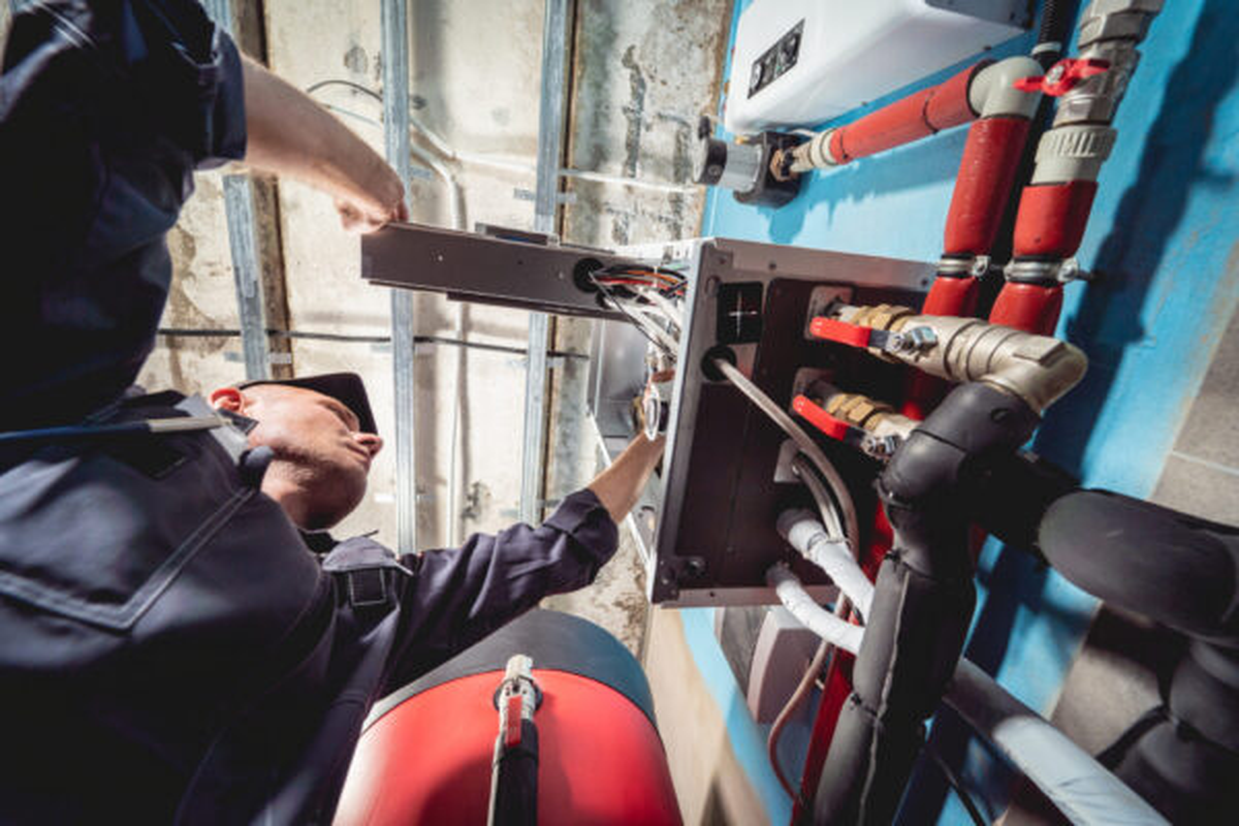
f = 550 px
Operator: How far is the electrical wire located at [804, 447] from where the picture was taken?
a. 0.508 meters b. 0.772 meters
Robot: a.
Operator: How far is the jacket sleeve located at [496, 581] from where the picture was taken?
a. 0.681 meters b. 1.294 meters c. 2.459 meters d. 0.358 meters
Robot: a.
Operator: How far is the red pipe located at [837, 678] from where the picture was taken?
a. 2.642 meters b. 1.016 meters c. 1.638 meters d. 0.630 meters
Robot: d.
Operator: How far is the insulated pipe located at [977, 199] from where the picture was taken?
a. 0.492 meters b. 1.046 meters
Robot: a.
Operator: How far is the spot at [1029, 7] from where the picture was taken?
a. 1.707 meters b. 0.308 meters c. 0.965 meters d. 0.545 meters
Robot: d.
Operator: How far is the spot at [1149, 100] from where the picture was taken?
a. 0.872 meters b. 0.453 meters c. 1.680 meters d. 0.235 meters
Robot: b.
